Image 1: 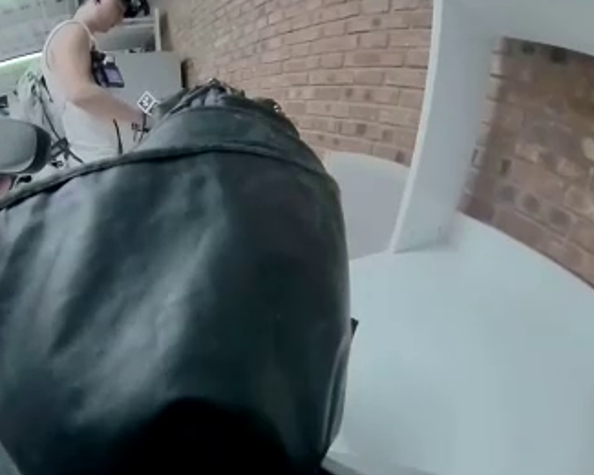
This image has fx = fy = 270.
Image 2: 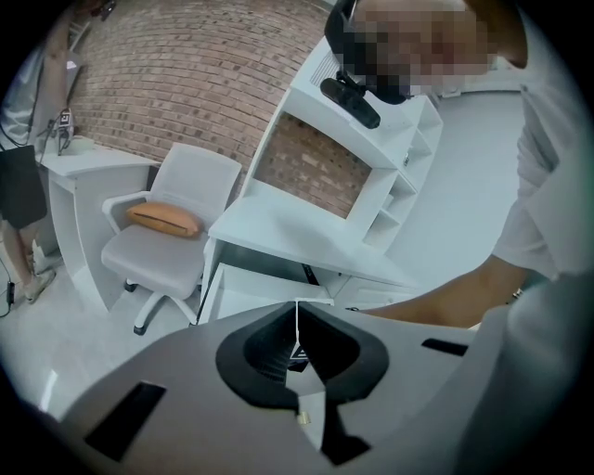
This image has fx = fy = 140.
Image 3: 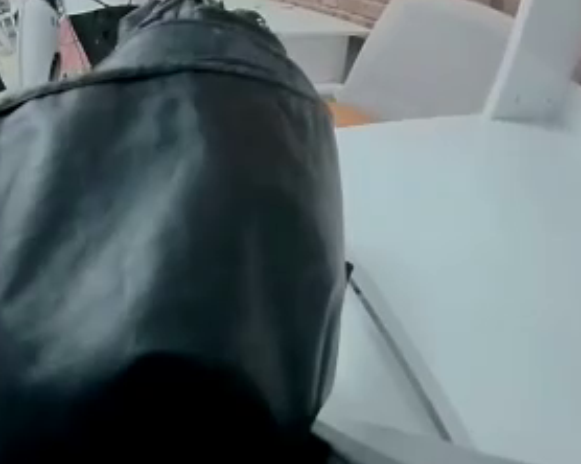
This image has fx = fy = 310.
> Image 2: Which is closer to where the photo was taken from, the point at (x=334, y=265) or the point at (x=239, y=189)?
the point at (x=334, y=265)
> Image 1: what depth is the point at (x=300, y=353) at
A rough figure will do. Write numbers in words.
seven centimetres
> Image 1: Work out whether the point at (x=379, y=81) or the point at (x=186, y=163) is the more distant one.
the point at (x=379, y=81)
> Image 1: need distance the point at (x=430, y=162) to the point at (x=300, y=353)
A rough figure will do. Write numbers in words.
fifty-six centimetres
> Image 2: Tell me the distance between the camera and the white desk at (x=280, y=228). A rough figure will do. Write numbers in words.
forty-two centimetres
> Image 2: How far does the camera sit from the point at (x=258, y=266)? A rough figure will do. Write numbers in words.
fifty-two centimetres
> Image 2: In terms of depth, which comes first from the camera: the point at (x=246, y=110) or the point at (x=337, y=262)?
the point at (x=337, y=262)
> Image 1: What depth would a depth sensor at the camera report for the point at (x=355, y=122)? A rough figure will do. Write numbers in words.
ninety-nine centimetres
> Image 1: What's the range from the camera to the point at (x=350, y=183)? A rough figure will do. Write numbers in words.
ninety-seven centimetres
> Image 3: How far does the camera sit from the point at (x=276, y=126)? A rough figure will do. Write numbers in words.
eight centimetres
